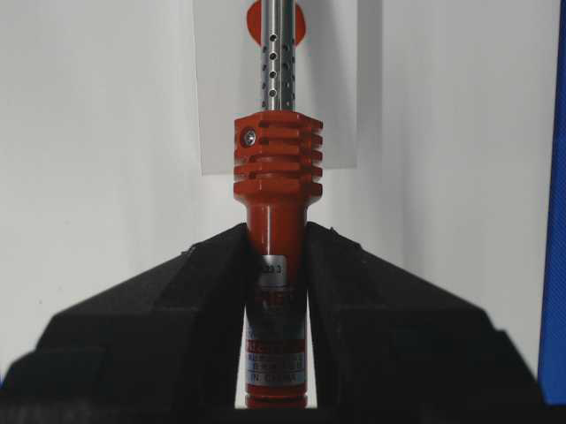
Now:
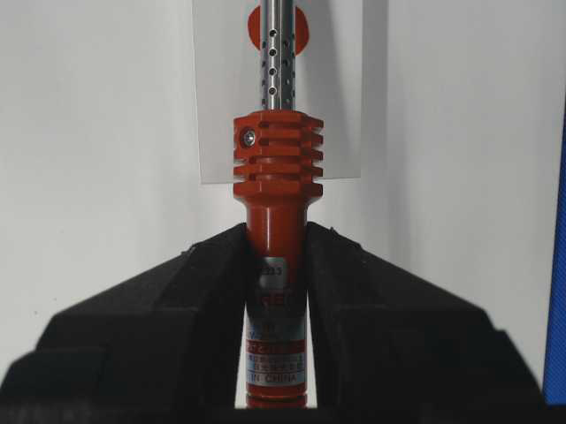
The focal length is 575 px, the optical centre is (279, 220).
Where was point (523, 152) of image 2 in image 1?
[517, 151]
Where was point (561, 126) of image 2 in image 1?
[553, 127]
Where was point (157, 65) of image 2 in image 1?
[158, 62]
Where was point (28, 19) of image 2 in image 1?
[31, 15]
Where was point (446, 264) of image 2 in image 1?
[441, 262]
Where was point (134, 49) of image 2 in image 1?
[135, 45]
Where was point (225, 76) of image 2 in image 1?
[225, 72]
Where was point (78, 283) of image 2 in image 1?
[76, 278]
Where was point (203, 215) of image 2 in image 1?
[202, 210]
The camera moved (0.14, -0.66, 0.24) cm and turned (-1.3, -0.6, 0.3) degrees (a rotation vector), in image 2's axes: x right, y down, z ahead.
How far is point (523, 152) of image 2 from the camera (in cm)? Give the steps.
Match in image 1: (517, 151)
Lens distortion: small
Without the rotation = (517, 151) rotated by (1.3, 0.6, -0.3) degrees = (524, 136)
Parallax in y = 136 - 152 = -16 px
Pixels from centre = 136 - 220 = -84 px
Depth = (focal length × move down - pixels from centre × move ahead) / parallax = (575 × (-0.66) - (-84) × 0.24) / (-16) = (-379.5 - (-20.16)) / (-16) = -359.34 / (-16) = 22.5 cm
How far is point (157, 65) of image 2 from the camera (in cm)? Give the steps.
Match in image 1: (158, 62)
Lens distortion: small
Without the rotation = (158, 62) rotated by (1.3, 0.6, -0.3) degrees = (163, 49)
Parallax in y = 49 - 65 = -16 px
Pixels from centre = 49 - 220 = -171 px
Depth = (focal length × move down - pixels from centre × move ahead) / parallax = (575 × (-0.66) - (-171) × 0.24) / (-16) = (-379.5 - (-41.04)) / (-16) = -338.46 / (-16) = 21.2 cm
